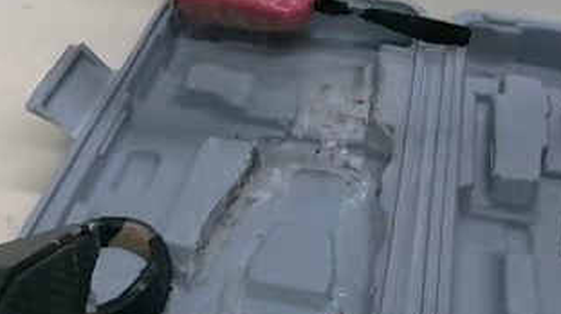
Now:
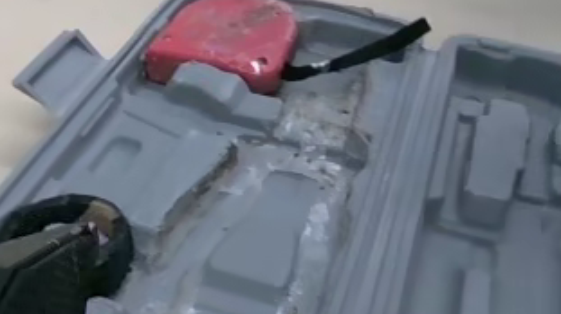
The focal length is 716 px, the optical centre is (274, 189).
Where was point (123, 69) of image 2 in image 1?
[132, 78]
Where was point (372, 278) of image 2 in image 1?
[417, 276]
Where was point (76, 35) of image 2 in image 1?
[82, 49]
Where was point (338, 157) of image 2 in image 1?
[360, 150]
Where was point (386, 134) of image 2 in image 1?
[408, 124]
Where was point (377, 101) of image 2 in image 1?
[393, 89]
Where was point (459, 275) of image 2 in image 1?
[499, 261]
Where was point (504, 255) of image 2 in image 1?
[539, 235]
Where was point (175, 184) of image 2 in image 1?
[204, 196]
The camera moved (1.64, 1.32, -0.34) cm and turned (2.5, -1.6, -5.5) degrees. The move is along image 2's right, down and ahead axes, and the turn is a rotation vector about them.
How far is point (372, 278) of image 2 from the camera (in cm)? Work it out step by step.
In image 1: (417, 276)
Lens distortion: small
Without the rotation = (417, 276) rotated by (-2.5, 1.6, 5.5) degrees = (428, 323)
Parallax in x = 428 - 372 = 56 px
Pixels from centre = 428 - 274 = 154 px
Depth = (focal length * move right - pixels from centre * move ahead) / parallax = (716 * 1.64 - 154 * (-0.34)) / 56 = (1174.24 - (-52.36)) / 56 = 1226.6 / 56 = 21.9 cm
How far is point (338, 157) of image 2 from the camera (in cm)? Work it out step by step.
In image 1: (360, 150)
Lens distortion: small
Without the rotation = (360, 150) rotated by (-2.5, 1.6, 5.5) degrees = (382, 191)
Parallax in x = 382 - 338 = 44 px
Pixels from centre = 382 - 274 = 108 px
Depth = (focal length * move right - pixels from centre * move ahead) / parallax = (716 * 1.64 - 108 * (-0.34)) / 44 = (1174.24 - (-36.72)) / 44 = 1210.96 / 44 = 27.5 cm
